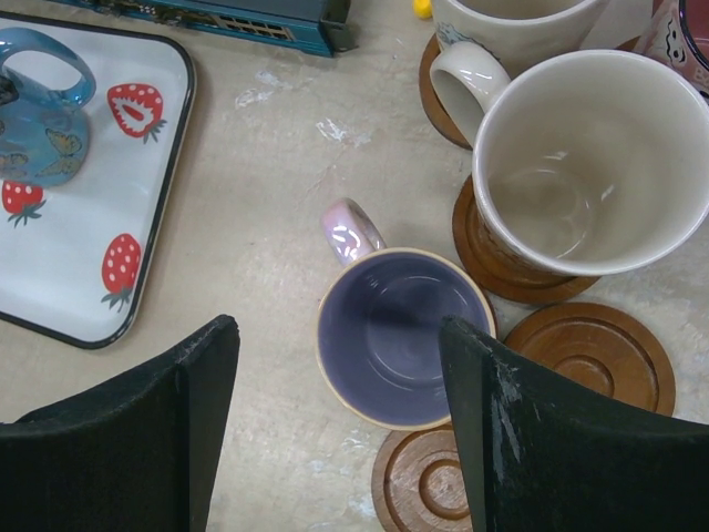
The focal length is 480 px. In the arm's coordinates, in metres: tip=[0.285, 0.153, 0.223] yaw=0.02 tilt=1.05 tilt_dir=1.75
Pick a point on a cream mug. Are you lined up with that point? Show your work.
Cream mug: at (597, 155)
Spot straight below the gripper: (415, 330)
Error right in the image ≈ 0.110 m
Error up in the image ≈ 0.096 m
Image right, in the arm's axes = (cos(yaw), sin(yaw)) = (cos(0.02), sin(0.02)) = (1.000, 0.020)
Image up, in the arm's axes = (-sin(yaw), cos(yaw)) = (-0.020, 1.000)
Move = error right * image right + error up * image up = 0.110 * (1.000, 0.020) + 0.096 * (-0.020, 1.000) = (0.108, 0.098) m
Goal = tip + move = (0.285, 0.153) + (0.108, 0.098) = (0.393, 0.251) m
Distance to move = sqrt(0.108^2 + 0.098^2) = 0.146 m
Lined up (within 0.02 m)? 0.146 >= 0.02, so no
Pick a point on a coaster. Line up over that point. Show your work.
Coaster: at (581, 338)
Spot straight below the gripper: (415, 330)
Error right in the image ≈ 0.107 m
Error up in the image ≈ -0.005 m
Image right, in the arm's axes = (cos(yaw), sin(yaw)) = (cos(0.02), sin(0.02)) = (1.000, 0.020)
Image up, in the arm's axes = (-sin(yaw), cos(yaw)) = (-0.020, 1.000)
Move = error right * image right + error up * image up = 0.107 * (1.000, 0.020) + (-0.005) * (-0.020, 1.000) = (0.107, -0.003) m
Goal = tip + move = (0.285, 0.153) + (0.107, -0.003) = (0.392, 0.150) m
Distance to move = sqrt(0.107^2 + (-0.003)^2) = 0.107 m
Already lined up (within 0.02 m)? 0.107 >= 0.02, so no
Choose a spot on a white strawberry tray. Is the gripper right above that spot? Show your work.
White strawberry tray: at (32, 254)
Spot straight below the gripper: (415, 330)
Error right in the image ≈ -0.340 m
Error up in the image ≈ 0.068 m
Image right, in the arm's axes = (cos(yaw), sin(yaw)) = (cos(0.02), sin(0.02)) = (1.000, 0.020)
Image up, in the arm's axes = (-sin(yaw), cos(yaw)) = (-0.020, 1.000)
Move = error right * image right + error up * image up = -0.340 * (1.000, 0.020) + 0.068 * (-0.020, 1.000) = (-0.341, 0.061) m
Goal = tip + move = (0.285, 0.153) + (-0.341, 0.061) = (-0.056, 0.214) m
Distance to move = sqrt((-0.341)^2 + 0.061^2) = 0.346 m
Lined up (within 0.02 m)? 0.346 >= 0.02, so no
